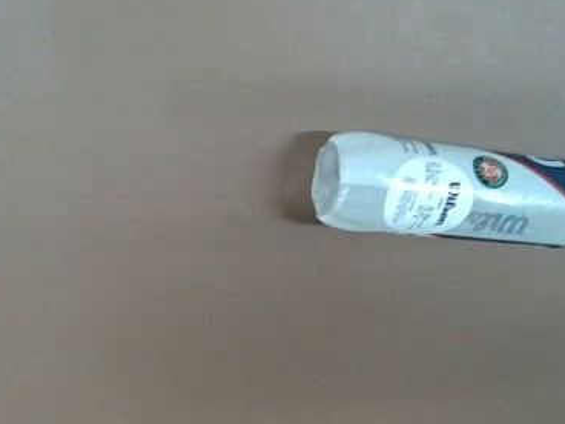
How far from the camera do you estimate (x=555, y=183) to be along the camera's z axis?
1.561ft

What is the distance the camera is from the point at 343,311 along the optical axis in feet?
1.76

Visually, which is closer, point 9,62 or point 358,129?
point 9,62

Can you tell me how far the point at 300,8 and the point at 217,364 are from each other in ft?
0.99

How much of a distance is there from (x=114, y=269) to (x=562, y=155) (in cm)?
40.1

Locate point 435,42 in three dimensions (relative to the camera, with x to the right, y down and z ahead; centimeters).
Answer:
(11.9, -13.3, 49.2)

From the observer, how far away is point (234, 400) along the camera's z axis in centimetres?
53.4

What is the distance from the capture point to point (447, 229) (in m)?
0.46

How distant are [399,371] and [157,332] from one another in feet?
0.78

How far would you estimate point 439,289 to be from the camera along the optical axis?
55.6cm

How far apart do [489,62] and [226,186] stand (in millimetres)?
236

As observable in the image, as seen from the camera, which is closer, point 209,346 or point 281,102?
point 281,102

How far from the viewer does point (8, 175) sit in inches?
17.10

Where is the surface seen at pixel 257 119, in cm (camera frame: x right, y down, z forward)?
(-2.1, -7.2, 47.1)

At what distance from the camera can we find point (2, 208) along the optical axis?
1.440 feet

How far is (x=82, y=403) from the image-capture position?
49.7 cm

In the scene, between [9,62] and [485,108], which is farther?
[485,108]
